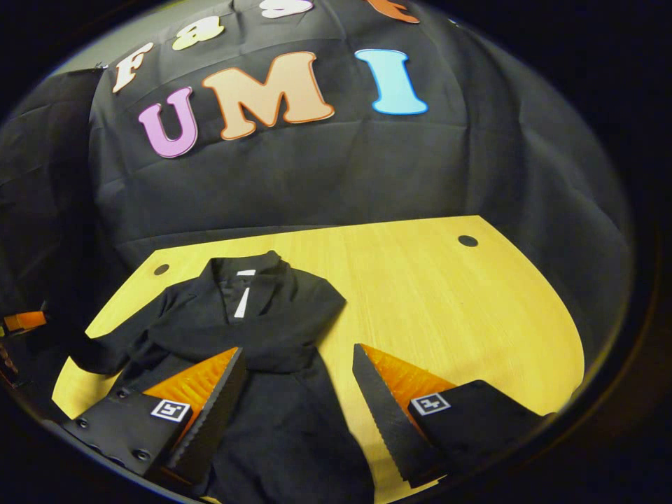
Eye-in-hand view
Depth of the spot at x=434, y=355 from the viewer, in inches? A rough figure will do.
about 11 inches

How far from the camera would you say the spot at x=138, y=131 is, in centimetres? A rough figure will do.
about 54 centimetres

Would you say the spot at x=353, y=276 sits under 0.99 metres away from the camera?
yes

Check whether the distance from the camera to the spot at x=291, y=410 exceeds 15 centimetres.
yes

